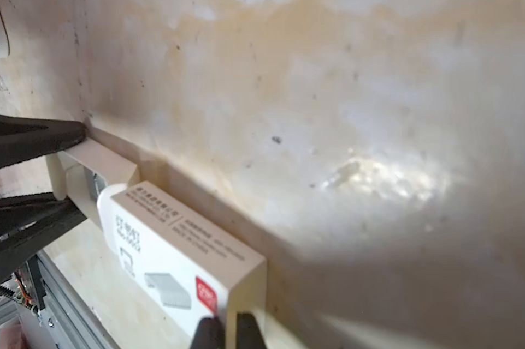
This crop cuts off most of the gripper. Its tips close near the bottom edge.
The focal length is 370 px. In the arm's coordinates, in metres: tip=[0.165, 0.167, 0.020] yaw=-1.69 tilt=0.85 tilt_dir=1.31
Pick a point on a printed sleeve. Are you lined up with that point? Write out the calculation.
Printed sleeve: at (173, 260)
Where the gripper would land if lowered vertically: (255, 312)
Offset right in the image: about -0.018 m
Offset up in the image: about 0.014 m
Image right, in the arm's axes = (cos(yaw), sin(yaw)) = (cos(-1.69), sin(-1.69)) = (-0.119, -0.993)
Image up, in the arm's axes = (-sin(yaw), cos(yaw)) = (0.993, -0.119)
Move = offset right * image right + offset up * image up = -0.018 * (-0.119, -0.993) + 0.014 * (0.993, -0.119) = (0.016, 0.016) m
Target = tip + move = (0.165, 0.167) + (0.016, 0.016) = (0.181, 0.183) m
Distance to move = sqrt(0.016^2 + 0.016^2) = 0.023 m
Lined up (within 0.02 m)? 0.023 >= 0.02, so no
